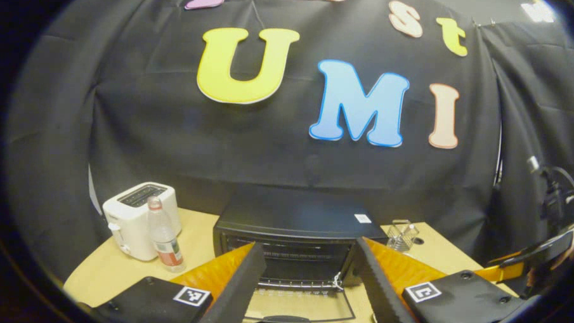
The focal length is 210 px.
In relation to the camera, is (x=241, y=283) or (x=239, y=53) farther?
(x=239, y=53)

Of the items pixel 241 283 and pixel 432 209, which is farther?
pixel 432 209

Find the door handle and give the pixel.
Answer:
(284, 320)

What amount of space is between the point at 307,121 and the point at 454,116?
65.7 centimetres

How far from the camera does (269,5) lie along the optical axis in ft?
1.833

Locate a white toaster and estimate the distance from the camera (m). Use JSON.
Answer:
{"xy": [140, 219], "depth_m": 0.358}

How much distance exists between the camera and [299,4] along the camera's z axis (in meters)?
0.562

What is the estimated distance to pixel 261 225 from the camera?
0.375 m

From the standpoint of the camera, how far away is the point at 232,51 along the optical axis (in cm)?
58.2

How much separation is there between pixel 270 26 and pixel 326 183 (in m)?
0.680

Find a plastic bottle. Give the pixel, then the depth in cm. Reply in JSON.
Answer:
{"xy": [162, 236], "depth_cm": 34.5}

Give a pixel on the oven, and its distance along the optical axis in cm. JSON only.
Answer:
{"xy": [296, 243], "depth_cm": 34.1}

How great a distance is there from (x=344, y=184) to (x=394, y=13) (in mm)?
881

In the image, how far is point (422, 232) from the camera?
0.633m

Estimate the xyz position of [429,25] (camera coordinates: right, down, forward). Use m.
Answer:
(0.656, -0.732, 0.558)

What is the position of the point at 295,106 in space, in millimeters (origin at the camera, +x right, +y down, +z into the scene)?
(25, -199, 631)

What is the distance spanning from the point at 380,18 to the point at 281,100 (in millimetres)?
597

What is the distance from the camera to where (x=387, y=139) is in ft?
2.162

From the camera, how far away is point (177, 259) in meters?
0.370

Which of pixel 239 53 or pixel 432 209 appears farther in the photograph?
pixel 432 209

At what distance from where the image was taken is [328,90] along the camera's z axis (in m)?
0.626
